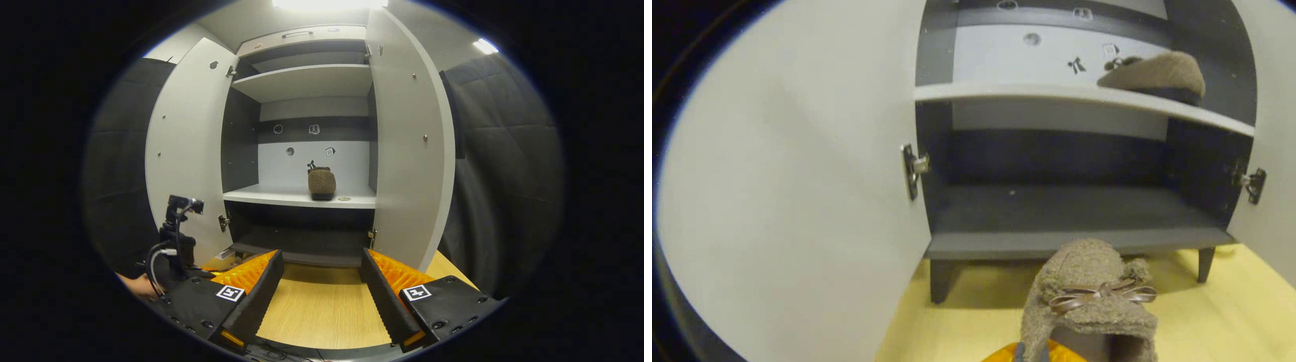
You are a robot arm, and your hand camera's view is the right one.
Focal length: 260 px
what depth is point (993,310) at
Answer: Estimated at 33.0 cm.
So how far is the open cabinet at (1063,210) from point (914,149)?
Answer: Around 23.9 cm.
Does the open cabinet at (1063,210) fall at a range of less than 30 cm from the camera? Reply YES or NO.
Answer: NO
